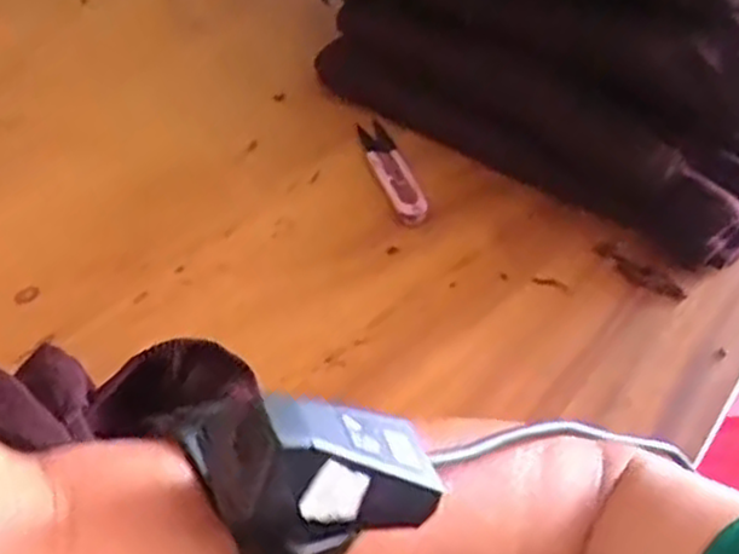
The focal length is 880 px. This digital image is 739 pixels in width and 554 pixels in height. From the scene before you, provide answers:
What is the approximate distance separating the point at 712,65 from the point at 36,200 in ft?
1.18

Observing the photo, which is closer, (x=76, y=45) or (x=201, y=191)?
(x=201, y=191)

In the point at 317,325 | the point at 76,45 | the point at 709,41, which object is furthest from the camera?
the point at 76,45

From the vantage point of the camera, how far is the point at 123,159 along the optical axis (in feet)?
1.70

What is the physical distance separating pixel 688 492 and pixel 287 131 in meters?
0.33

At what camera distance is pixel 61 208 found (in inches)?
19.23

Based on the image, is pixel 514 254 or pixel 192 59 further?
pixel 192 59

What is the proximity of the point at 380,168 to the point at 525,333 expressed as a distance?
0.13 m

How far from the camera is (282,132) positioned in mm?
547

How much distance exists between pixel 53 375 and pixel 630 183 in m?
0.33

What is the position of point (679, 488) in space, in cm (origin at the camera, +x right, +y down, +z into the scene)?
(10.8, 7.4, 31.4)

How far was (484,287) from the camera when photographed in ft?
1.58

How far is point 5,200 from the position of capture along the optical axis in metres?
0.48

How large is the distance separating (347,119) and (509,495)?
1.022 feet

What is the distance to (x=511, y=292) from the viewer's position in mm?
482

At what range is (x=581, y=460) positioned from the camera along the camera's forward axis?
32.1 centimetres

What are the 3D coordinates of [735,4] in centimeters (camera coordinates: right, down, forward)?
(15.8, -11.8, 38.8)

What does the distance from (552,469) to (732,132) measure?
23.3 centimetres

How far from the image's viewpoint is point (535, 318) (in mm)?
479

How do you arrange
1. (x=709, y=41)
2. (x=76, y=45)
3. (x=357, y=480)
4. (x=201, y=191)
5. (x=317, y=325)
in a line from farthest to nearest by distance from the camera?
(x=76, y=45) → (x=201, y=191) → (x=317, y=325) → (x=709, y=41) → (x=357, y=480)

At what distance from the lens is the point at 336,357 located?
447mm

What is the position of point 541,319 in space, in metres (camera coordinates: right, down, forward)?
(0.092, 0.023, 0.479)

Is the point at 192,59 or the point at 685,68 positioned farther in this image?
the point at 192,59
